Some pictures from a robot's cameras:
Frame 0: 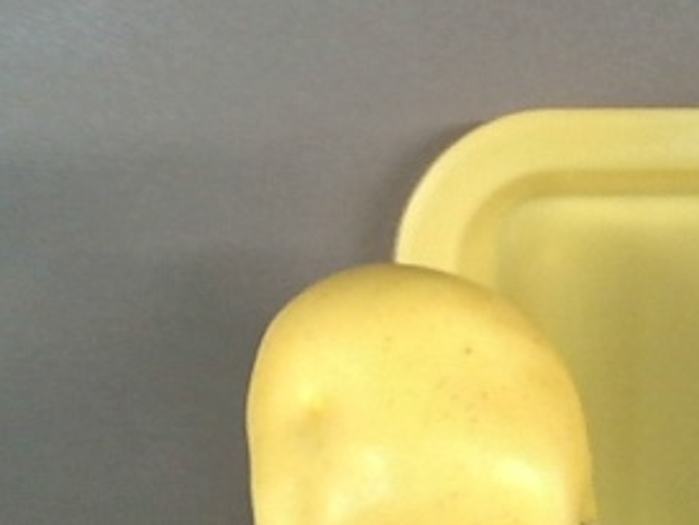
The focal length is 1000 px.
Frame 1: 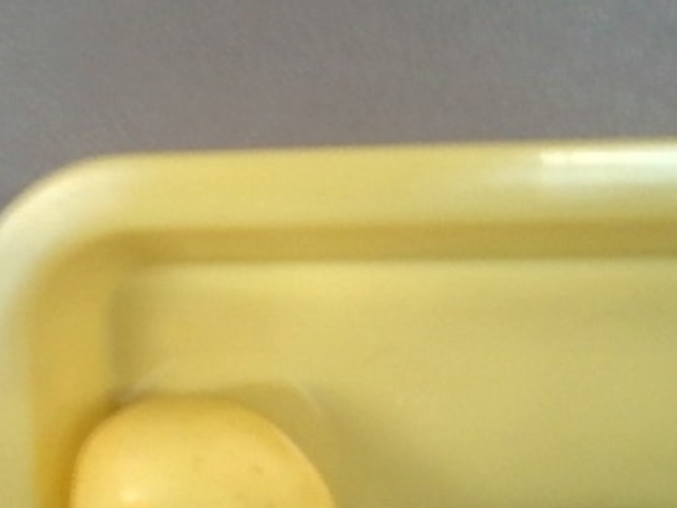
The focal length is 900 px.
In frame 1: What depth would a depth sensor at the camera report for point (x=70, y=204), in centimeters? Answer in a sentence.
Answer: It's 18.0 cm away.
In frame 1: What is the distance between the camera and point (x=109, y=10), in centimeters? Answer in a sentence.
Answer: Point (x=109, y=10) sits about 19.8 cm away.
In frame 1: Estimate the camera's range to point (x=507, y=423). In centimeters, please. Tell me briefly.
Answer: Maybe 20.2 cm.
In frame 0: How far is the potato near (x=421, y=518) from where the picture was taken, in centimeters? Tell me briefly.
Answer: Approximately 15.1 cm.
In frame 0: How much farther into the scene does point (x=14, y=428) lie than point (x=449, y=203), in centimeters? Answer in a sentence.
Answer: My estimate is 5.0 cm.
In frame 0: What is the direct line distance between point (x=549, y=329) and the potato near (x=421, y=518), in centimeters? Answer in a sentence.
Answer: That's roughly 11.1 cm.
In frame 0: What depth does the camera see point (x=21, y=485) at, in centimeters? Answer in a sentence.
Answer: That's 29.0 cm.
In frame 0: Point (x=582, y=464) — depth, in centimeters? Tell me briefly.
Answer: Estimated at 16.5 cm.
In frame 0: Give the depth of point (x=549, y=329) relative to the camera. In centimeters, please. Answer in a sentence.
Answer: I'd say 25.3 cm.
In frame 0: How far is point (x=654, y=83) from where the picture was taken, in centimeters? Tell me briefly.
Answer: Roughly 24.4 cm.
